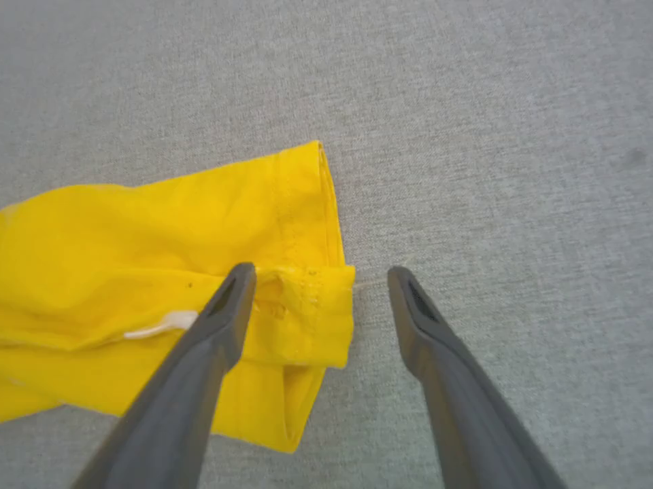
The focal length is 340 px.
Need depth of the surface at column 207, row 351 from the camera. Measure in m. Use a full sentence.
The z-distance from the camera to the surface at column 207, row 351 is 0.071 m.

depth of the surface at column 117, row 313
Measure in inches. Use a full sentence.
Relative to the camera, the surface at column 117, row 313 sits at a depth of 4.8 in.

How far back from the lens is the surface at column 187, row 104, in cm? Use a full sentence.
From the viewpoint of this photo, the surface at column 187, row 104 is 16.3 cm away.

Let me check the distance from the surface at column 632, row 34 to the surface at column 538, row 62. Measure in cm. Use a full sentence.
Between the surface at column 632, row 34 and the surface at column 538, row 62, the distance is 4.5 cm.

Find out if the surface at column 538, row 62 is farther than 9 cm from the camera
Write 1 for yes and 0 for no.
1

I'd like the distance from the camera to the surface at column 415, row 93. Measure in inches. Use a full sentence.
From the lens, the surface at column 415, row 93 is about 5.7 in away.

